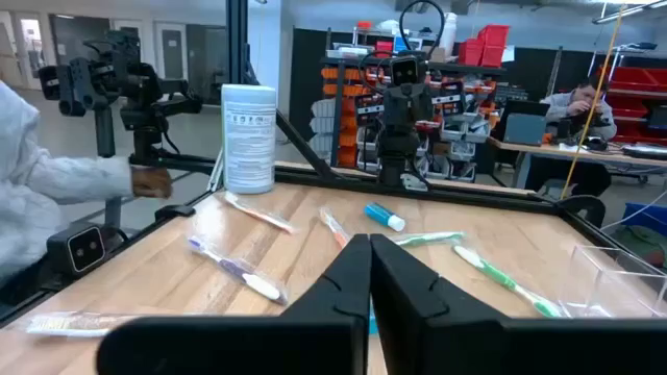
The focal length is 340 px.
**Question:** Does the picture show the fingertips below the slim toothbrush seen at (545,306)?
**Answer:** No.

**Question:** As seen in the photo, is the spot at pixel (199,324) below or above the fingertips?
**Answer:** The spot at pixel (199,324) appears below the fingertips in the photo.

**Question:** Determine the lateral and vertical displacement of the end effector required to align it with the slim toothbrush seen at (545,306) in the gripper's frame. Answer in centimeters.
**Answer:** It's 23.9 centimeters to the right and 21.4 centimeters down in the gripper's frame.

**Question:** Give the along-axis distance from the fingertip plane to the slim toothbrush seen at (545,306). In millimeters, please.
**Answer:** Around 230 millimeters to go.

